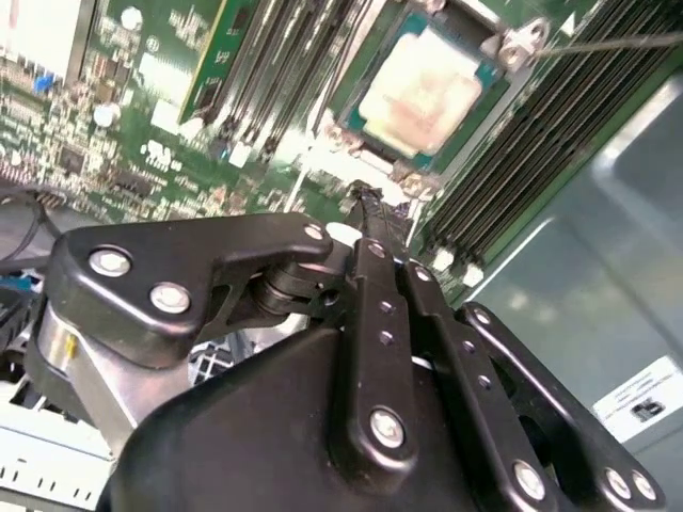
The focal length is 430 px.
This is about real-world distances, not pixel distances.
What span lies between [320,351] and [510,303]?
16.1 cm

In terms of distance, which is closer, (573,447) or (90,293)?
(90,293)

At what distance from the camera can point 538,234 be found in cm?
22.0

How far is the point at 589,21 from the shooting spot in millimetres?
173

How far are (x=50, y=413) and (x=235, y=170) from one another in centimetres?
15.0

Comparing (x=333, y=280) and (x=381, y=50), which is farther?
(x=381, y=50)

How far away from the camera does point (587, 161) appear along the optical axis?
0.21 metres

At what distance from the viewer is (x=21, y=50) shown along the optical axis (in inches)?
6.95

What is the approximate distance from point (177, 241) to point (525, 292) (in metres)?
0.18

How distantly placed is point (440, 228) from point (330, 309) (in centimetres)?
12.7

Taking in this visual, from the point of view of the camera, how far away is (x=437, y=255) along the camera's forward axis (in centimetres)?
22.2

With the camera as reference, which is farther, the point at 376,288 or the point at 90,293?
the point at 376,288

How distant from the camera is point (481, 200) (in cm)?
21.5

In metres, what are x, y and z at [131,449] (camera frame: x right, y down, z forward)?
(-0.026, 0.024, 0.052)

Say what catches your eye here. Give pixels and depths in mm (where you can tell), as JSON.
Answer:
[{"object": "thin steel wire lever", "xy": [608, 43]}, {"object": "cpu", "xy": [424, 94], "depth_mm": 183}]

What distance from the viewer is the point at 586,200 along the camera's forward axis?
0.20 metres

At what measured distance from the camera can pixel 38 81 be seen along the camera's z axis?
18.9 cm

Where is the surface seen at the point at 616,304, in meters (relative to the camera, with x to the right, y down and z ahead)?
(0.107, 0.020, 0.162)
